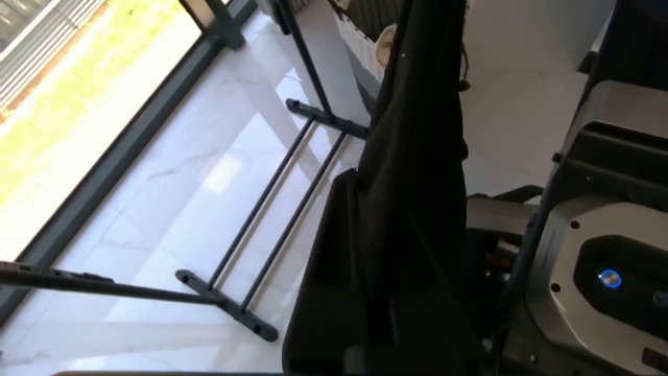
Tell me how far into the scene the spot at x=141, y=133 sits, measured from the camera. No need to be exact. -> Roughly 45 inches.
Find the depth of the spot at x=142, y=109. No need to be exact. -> 46 inches from the camera.
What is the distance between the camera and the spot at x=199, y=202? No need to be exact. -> 42 inches from the camera.
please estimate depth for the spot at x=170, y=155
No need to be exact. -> Depth: 45 inches.
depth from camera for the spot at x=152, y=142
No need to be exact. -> 46 inches from the camera.
